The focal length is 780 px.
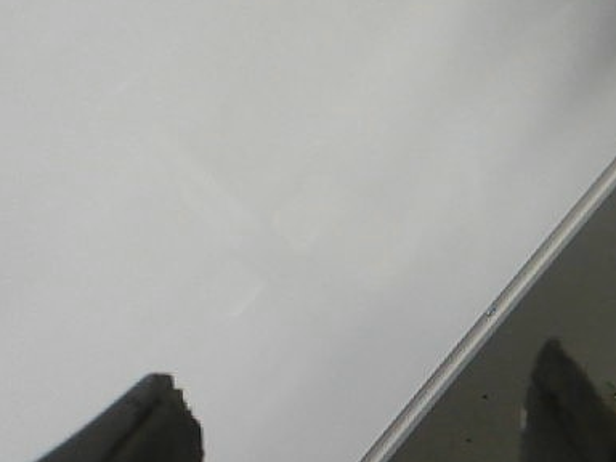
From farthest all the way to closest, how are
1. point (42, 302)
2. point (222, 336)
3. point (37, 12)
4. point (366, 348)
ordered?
1. point (366, 348)
2. point (222, 336)
3. point (42, 302)
4. point (37, 12)

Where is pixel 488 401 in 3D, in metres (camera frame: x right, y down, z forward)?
(0.265, 0.251, 1.137)

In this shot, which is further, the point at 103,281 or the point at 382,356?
the point at 382,356

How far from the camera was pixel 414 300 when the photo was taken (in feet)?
1.493

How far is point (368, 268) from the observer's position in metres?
0.429

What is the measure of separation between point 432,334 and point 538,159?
0.126m

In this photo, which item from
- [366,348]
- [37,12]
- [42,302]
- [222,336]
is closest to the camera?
[37,12]

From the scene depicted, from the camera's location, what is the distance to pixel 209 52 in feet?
1.145

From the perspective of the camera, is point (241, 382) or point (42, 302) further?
point (241, 382)

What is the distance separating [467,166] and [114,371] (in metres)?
0.222

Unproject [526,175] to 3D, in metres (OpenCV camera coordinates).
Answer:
(0.134, -0.034, 0.477)

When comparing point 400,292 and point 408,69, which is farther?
point 400,292

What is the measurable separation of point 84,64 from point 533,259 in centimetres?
30.6

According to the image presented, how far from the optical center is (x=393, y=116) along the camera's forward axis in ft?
1.351

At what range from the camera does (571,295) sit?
1182 mm

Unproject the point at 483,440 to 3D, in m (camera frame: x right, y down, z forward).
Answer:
(0.253, 0.302, 1.115)

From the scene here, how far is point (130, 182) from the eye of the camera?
1.130 feet

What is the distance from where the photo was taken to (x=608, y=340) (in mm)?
1144

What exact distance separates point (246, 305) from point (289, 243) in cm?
3.8

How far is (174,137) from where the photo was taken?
350 millimetres

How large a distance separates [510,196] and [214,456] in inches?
9.05

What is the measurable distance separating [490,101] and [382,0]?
94 millimetres

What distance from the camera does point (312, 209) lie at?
40.0cm
